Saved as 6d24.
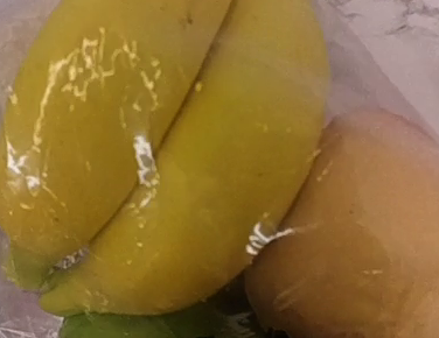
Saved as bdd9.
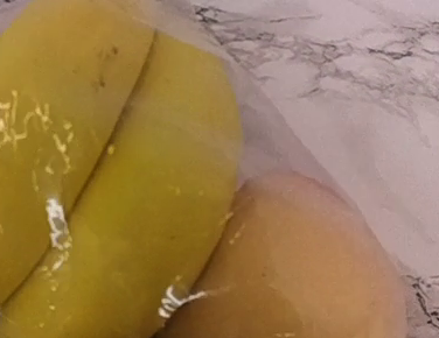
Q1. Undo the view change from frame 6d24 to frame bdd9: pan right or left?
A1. left

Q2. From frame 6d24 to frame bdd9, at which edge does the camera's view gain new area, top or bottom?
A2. top

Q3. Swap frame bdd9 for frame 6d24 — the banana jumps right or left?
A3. right

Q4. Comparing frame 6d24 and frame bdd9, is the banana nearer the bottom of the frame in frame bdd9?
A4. yes

